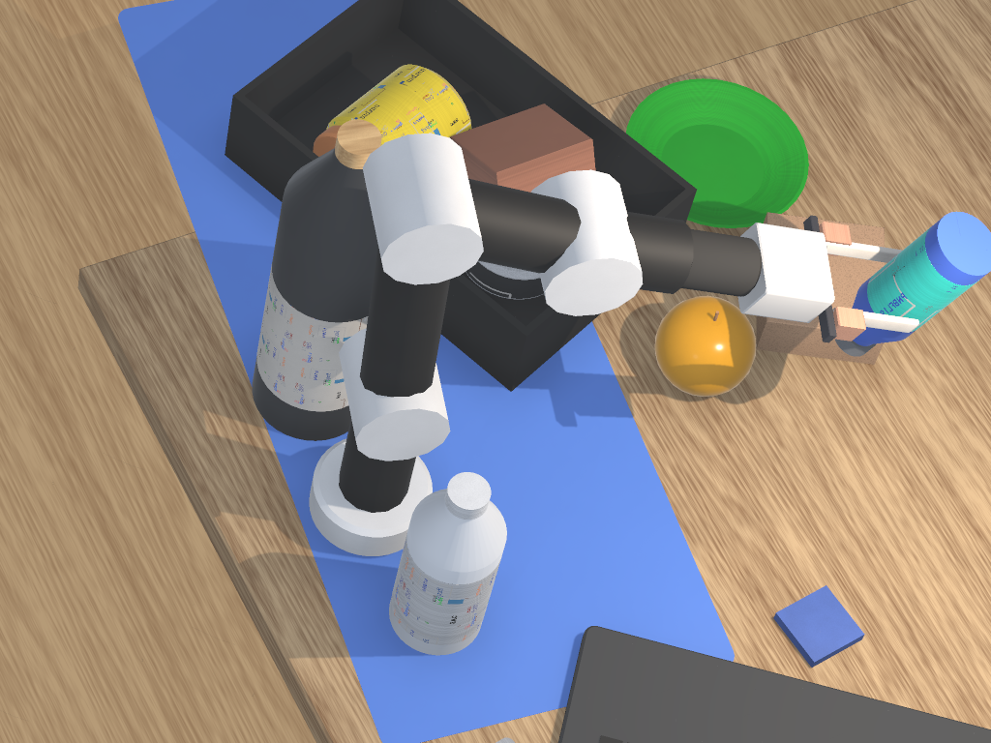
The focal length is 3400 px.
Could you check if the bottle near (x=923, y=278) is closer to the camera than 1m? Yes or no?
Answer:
No
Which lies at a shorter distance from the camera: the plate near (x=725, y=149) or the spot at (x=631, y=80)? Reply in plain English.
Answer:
Of the plate near (x=725, y=149) and the spot at (x=631, y=80), the camera is closer to the plate near (x=725, y=149).
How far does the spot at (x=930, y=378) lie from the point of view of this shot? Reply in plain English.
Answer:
The picture puts the spot at (x=930, y=378) at a depth of 2.63m.
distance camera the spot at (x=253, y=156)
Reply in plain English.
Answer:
From where the picture was taken, the spot at (x=253, y=156) is about 2.62m away.
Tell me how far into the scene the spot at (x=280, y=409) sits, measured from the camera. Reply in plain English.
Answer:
In this image, the depth of the spot at (x=280, y=409) is roughly 2.49m.
